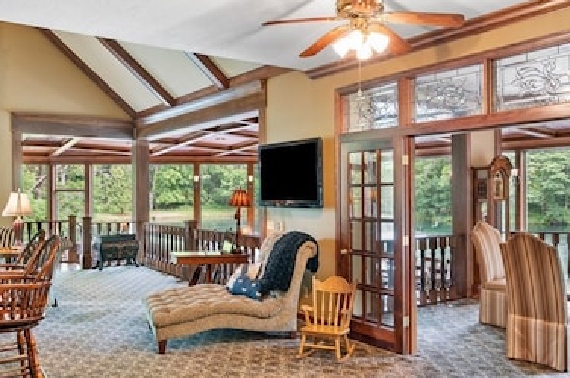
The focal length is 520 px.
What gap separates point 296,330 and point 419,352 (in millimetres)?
1196

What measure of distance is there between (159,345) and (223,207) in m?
11.9

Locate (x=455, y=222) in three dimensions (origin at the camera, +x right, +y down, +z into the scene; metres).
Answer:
(2.35, 0.46, 7.24)

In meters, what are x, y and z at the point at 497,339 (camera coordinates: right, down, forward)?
(2.11, 1.49, 5.20)

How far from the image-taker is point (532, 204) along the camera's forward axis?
9.84 m

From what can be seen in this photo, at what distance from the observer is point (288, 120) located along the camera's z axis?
20.2 ft

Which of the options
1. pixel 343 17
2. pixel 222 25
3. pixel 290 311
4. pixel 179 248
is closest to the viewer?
pixel 343 17

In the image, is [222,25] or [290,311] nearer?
[222,25]

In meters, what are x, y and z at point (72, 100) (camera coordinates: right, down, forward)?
(-3.95, -1.63, 9.70)

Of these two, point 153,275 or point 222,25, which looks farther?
point 153,275

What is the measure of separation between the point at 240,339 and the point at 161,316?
2.89 ft

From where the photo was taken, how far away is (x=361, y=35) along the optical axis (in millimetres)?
3097

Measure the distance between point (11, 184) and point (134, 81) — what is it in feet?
9.05

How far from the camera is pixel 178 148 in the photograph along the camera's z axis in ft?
38.2

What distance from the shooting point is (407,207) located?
4.70 meters

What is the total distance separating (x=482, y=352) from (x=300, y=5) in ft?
11.2

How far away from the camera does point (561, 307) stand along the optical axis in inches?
171

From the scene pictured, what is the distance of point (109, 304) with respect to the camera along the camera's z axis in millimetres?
6716

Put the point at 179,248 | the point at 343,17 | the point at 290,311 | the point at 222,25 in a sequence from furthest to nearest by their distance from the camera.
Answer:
the point at 179,248 → the point at 290,311 → the point at 222,25 → the point at 343,17

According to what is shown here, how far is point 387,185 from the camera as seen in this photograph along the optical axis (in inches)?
194

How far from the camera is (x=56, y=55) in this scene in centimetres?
955

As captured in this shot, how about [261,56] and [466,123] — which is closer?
[466,123]

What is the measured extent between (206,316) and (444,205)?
6948mm
